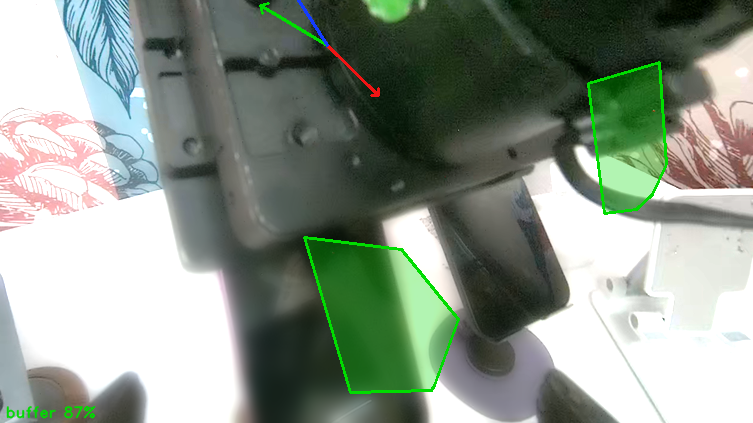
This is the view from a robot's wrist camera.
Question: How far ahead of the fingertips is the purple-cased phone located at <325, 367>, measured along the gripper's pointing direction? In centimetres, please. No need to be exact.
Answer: 4 centimetres

